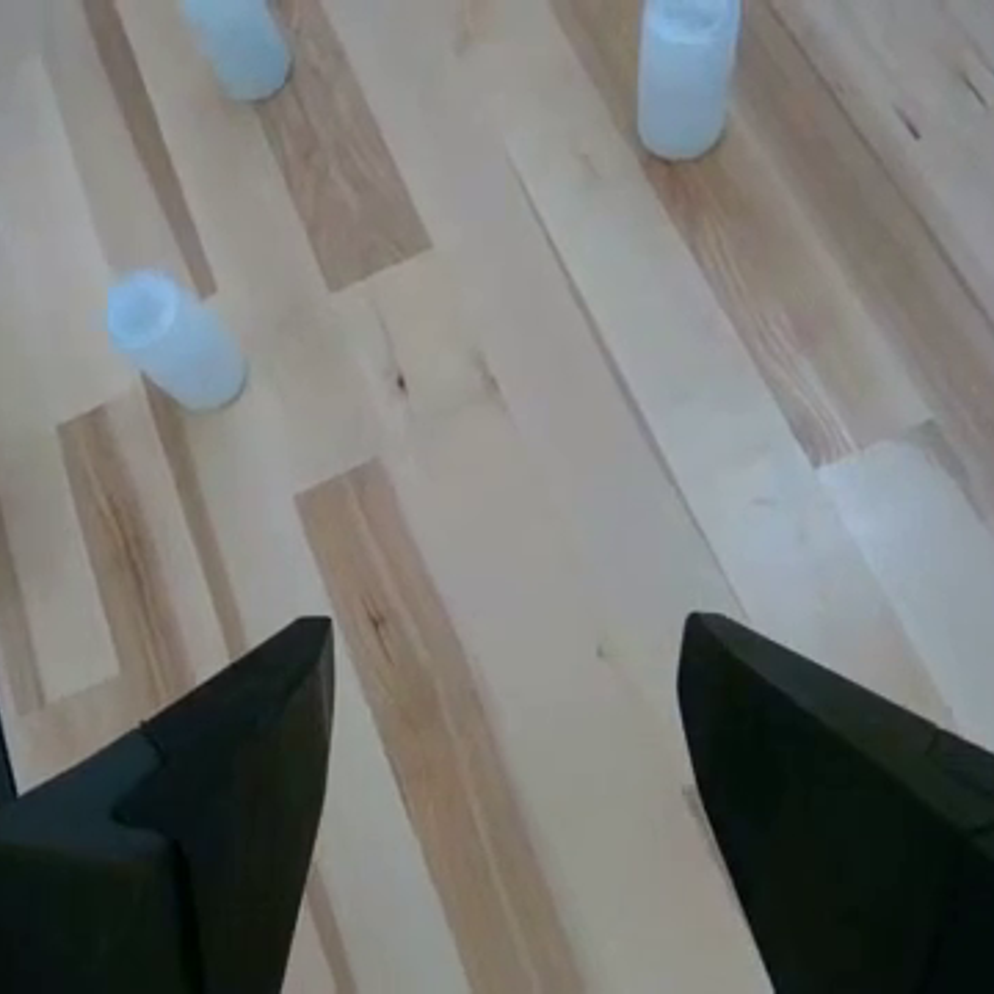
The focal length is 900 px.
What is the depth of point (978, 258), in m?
0.315
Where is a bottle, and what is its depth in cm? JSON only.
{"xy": [688, 84], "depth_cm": 31.2}
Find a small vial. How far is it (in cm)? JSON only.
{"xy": [169, 332], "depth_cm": 31.3}
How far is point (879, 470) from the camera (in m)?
0.304
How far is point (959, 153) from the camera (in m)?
0.326
